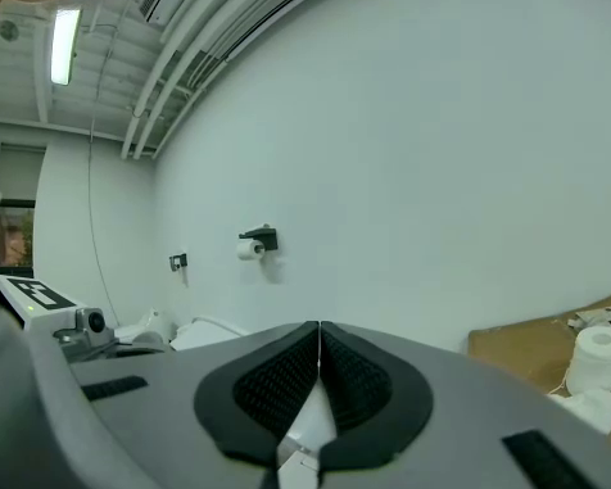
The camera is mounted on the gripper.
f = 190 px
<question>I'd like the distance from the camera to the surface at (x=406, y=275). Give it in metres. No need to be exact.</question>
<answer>Roughly 0.57 metres.</answer>
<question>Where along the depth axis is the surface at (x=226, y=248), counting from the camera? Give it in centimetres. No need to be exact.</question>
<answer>Roughly 115 centimetres.</answer>
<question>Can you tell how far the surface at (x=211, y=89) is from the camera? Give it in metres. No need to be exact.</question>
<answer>Roughly 1.32 metres.</answer>
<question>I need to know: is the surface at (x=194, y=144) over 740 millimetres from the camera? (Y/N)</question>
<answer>Y.</answer>
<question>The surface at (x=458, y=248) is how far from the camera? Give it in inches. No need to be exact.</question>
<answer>Roughly 19 inches.</answer>
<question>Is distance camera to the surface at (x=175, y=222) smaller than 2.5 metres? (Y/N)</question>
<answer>Y.</answer>
